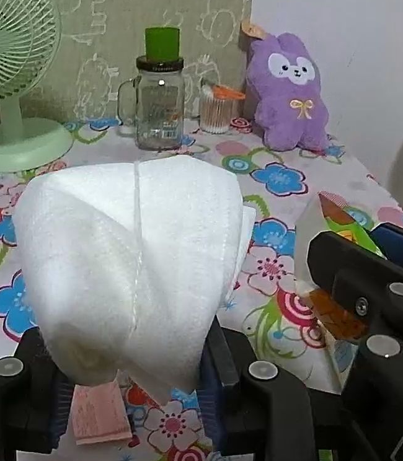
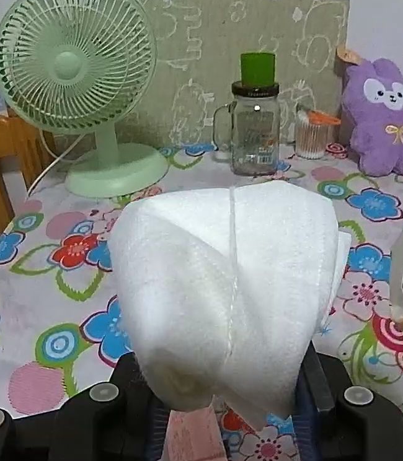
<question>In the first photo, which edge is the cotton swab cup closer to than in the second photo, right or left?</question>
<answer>Left.</answer>
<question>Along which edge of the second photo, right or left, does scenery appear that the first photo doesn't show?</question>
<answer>Left.</answer>
